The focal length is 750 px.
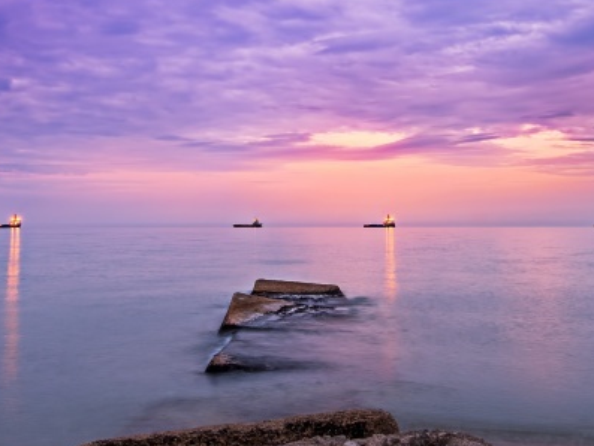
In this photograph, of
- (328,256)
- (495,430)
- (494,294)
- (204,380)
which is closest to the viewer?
(495,430)

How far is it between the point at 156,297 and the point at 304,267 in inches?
899

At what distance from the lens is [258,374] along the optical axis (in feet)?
58.0

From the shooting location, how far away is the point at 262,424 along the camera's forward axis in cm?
941

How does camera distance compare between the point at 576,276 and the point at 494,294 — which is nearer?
the point at 494,294

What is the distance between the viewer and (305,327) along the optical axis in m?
24.8

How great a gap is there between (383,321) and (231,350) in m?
8.42

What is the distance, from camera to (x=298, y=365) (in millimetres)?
18642

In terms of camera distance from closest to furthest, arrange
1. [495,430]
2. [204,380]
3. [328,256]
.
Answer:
1. [495,430]
2. [204,380]
3. [328,256]

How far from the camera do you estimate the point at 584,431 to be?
13.0 meters

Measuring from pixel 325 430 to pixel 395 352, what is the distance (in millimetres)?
12012

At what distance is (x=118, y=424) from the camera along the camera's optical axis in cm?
1409

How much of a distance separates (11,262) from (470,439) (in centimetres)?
6207

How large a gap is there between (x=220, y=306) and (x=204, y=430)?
23684mm

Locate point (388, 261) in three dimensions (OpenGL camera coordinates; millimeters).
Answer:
(8137, -3524, -66762)

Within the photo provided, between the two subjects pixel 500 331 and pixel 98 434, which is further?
pixel 500 331

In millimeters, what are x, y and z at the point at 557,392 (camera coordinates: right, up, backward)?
(5499, -3600, -16084)

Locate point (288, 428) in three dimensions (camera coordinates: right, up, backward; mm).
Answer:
(-96, -2442, -9171)

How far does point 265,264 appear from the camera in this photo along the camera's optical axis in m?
61.5

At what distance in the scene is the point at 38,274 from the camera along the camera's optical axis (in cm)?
5110

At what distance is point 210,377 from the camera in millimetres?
17649

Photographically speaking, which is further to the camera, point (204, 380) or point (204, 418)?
point (204, 380)

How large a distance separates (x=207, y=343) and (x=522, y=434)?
38.3ft
